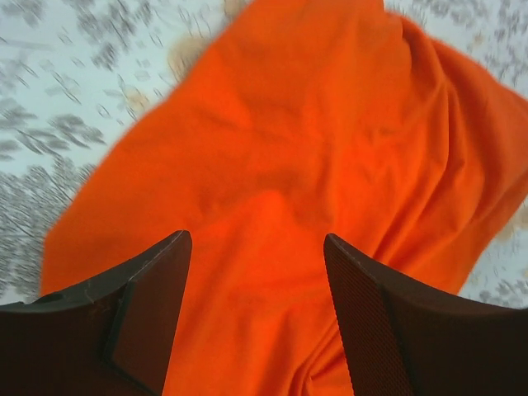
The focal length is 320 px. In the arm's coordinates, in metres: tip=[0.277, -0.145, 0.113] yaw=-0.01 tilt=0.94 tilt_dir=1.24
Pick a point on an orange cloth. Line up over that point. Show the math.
Orange cloth: at (325, 119)
Where the gripper would land: (205, 225)
Gap right in the picture ≈ 0.088 m
Gap up in the picture ≈ 0.081 m
Picture right, in the arm's axes = (cos(yaw), sin(yaw)) = (cos(-0.01), sin(-0.01)) = (1.000, -0.010)
Picture up, in the arm's axes = (-sin(yaw), cos(yaw)) = (0.010, 1.000)
Move = gap right · picture right + gap up · picture up = 0.088 · (1.000, -0.010) + 0.081 · (0.010, 1.000) = (0.089, 0.080) m
Target = tip + move = (0.277, -0.145) + (0.089, 0.080) = (0.366, -0.065) m
Length of the move = √(0.089² + 0.080²) = 0.120 m
Lined up already (within 0.02 m)? 0.120 ≥ 0.02, so no
